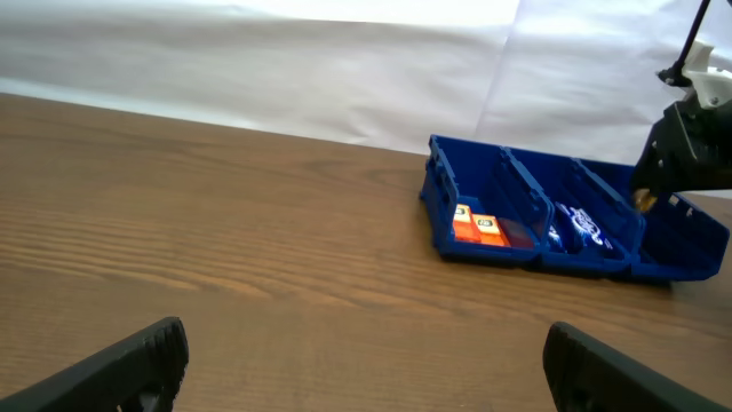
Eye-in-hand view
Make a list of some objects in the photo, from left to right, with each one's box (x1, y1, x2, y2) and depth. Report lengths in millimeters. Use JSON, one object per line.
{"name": "blue plastic bin", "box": [421, 135, 729, 280], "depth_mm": 418}
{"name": "orange and white box", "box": [453, 204, 480, 243], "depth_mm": 391}
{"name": "orange and white box", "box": [472, 214, 510, 246], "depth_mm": 400}
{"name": "blue snack bag", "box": [548, 224, 566, 253], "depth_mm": 389}
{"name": "blue snack bag", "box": [555, 201, 614, 258], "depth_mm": 387}

